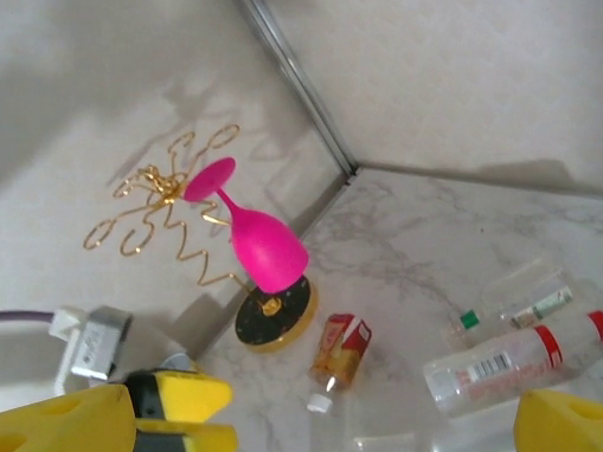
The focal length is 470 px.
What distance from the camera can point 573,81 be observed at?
53.9cm

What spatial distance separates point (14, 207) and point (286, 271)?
1.295 ft

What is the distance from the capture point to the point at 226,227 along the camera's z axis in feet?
2.92

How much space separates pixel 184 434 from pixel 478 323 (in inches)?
15.13

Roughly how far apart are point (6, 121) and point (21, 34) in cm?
11.6

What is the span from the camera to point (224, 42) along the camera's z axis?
0.81 metres

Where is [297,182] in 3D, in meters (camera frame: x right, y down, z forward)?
(-0.007, -0.090, 0.976)

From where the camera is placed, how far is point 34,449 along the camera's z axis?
67 millimetres

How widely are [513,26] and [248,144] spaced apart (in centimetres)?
50.0

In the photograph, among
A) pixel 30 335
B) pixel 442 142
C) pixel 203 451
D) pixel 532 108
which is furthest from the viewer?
pixel 442 142

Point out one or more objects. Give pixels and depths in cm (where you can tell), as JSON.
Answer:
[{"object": "pink goblet", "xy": [257, 241], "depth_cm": 58.0}, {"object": "gold wire stand", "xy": [168, 217]}]

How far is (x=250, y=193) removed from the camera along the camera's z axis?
90.9cm

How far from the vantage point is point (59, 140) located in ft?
2.24

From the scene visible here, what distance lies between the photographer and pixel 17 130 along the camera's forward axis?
64.8 cm

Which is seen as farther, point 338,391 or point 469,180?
point 469,180

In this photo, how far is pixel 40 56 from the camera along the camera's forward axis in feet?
2.13

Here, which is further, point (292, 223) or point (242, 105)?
point (292, 223)

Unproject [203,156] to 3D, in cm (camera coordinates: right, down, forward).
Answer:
(-17.2, -12.2, 83.0)
